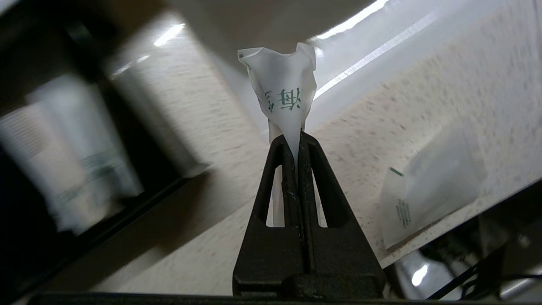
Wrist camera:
Prompt: Distance from camera to the surface at column 99, row 15: does it exceed 8.4 cm?
Response: Yes.

Prompt: what is distance of the long thin white packet located at column 284, row 91 to the camera
Response: The depth is 11.6 cm.

Prompt: how far away is the surface at column 120, row 48 from the camera in this shot
Response: 21.6 cm, roughly.

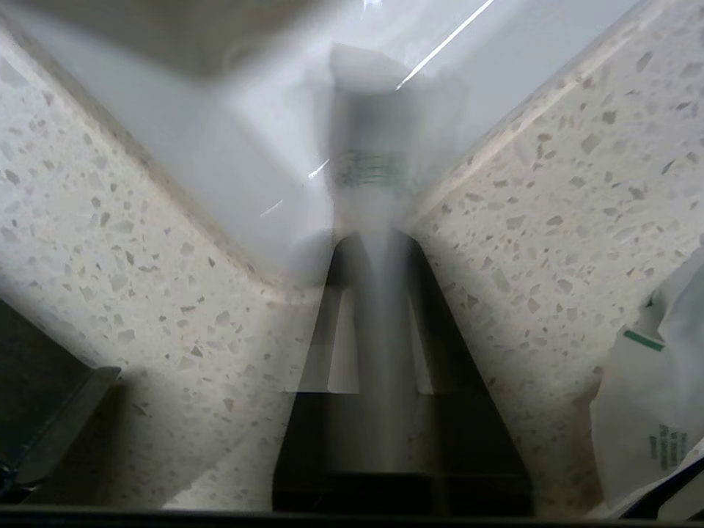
Prompt: Distance from camera to the surface at column 103, row 490: does it exceed 40 cm?
Response: No.

Prompt: what is distance of the surface at column 561, row 226 to the camera
Response: The depth is 13.4 cm.

Prompt: how far away is the surface at column 174, row 455 from the camera in this shot
Response: 15.1 cm, roughly.

